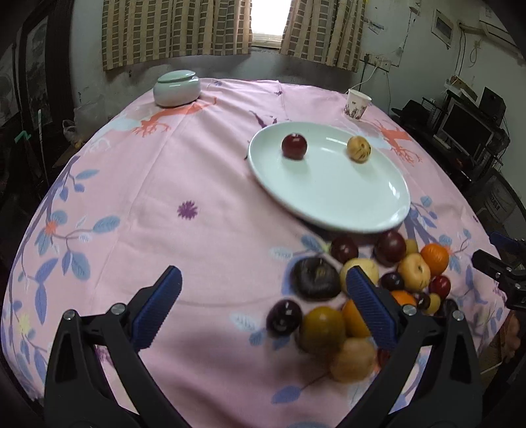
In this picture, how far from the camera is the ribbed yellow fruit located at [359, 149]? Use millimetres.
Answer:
Somewhere near 316 mm.
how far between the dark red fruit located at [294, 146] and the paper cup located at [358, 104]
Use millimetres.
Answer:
About 334 mm apart.
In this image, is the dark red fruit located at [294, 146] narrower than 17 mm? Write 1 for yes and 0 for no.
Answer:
0
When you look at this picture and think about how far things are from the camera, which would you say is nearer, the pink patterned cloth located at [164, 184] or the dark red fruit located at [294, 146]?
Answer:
The pink patterned cloth is nearer the lens.
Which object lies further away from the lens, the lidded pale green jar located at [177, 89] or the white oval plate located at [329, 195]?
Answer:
It would be the lidded pale green jar.
